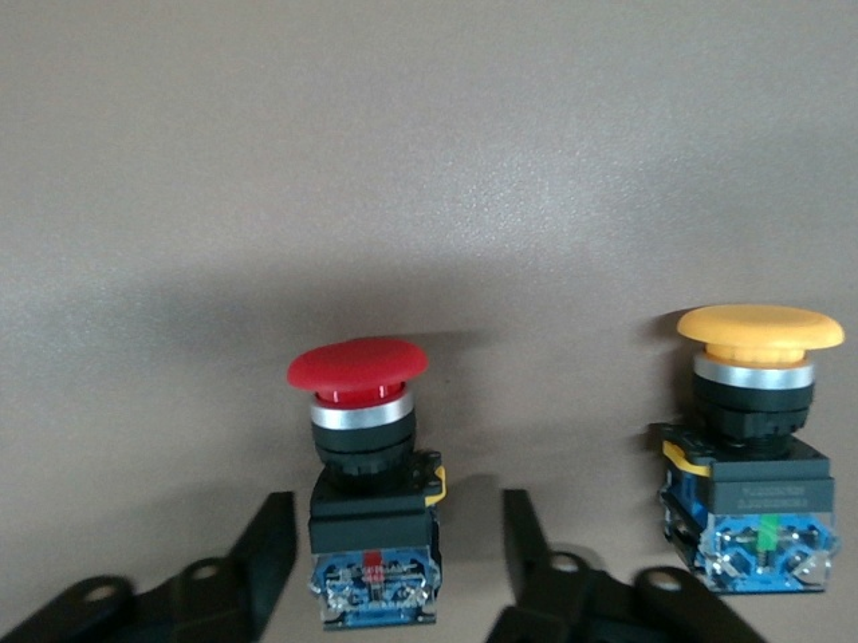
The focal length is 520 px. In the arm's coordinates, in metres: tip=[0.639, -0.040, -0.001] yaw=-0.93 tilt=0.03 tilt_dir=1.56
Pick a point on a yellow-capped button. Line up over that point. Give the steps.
Yellow-capped button: at (743, 334)
Where the gripper would land: (398, 512)
Gap right in the picture ≈ 0.096 m
Gap up in the picture ≈ 0.057 m
Picture right, in the arm's axes = (cos(yaw), sin(yaw)) = (cos(-0.93), sin(-0.93)) = (0.598, -0.802)
Picture up, in the arm's axes = (-sin(yaw), cos(yaw)) = (0.802, 0.598)
Move = gap right × picture right + gap up × picture up = 0.096 × (0.598, -0.802) + 0.057 × (0.802, 0.598) = (0.103, -0.043) m
Goal = tip + move = (0.639, -0.040) + (0.103, -0.043) = (0.742, -0.083) m
Length of the move = √(0.103² + (-0.043)²) = 0.112 m
Lined up before the move (within 0.02 m)? 0.112 ≥ 0.02, so no
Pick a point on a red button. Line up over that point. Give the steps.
Red button: at (355, 374)
Where the gripper would land: (398, 512)
Gap right in the picture ≈ -0.009 m
Gap up in the picture ≈ 0.049 m
Picture right, in the arm's axes = (cos(yaw), sin(yaw)) = (cos(-0.93), sin(-0.93)) = (0.598, -0.802)
Picture up, in the arm's axes = (-sin(yaw), cos(yaw)) = (0.802, 0.598)
Move = gap right × picture right + gap up × picture up = -0.009 × (0.598, -0.802) + 0.049 × (0.802, 0.598) = (0.034, 0.037) m
Goal = tip + move = (0.639, -0.040) + (0.034, 0.037) = (0.673, -0.003) m
Length of the move = √(0.034² + 0.037²) = 0.050 m
Lined up before the move (within 0.02 m)? 0.050 ≥ 0.02, so no
